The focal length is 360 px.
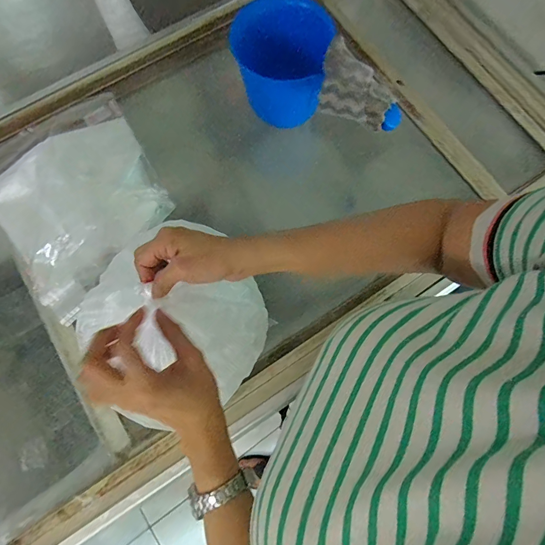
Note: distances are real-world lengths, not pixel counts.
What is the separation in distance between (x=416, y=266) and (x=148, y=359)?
26.9cm

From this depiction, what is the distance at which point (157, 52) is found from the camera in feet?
2.274

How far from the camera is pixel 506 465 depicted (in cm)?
15.3

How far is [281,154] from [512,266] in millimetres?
671

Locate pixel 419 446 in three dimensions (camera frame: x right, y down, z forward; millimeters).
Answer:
(77, 91, 187)

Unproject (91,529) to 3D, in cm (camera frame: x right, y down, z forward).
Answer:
(-23.0, 32.7, 45.7)

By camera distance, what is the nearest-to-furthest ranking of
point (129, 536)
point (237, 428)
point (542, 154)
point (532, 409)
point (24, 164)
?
1. point (532, 409)
2. point (237, 428)
3. point (24, 164)
4. point (542, 154)
5. point (129, 536)

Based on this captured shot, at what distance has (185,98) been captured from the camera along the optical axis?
776 millimetres

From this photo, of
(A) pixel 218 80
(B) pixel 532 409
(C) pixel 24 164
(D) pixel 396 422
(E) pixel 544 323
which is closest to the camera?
(B) pixel 532 409

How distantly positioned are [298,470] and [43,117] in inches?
26.64

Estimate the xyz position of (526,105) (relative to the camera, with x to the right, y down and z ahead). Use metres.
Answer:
(0.476, -0.313, 0.664)

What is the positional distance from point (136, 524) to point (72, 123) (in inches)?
51.16

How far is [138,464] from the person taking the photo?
1.571 ft

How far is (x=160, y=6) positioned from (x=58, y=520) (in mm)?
1106

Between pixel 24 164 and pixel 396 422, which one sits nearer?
pixel 396 422

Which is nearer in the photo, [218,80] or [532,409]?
[532,409]

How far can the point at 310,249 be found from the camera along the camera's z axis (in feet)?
1.133

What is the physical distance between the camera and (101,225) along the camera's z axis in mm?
508

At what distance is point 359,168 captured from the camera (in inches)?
31.29

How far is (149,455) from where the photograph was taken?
477mm

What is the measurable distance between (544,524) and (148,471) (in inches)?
18.23

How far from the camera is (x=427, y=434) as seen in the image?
188mm
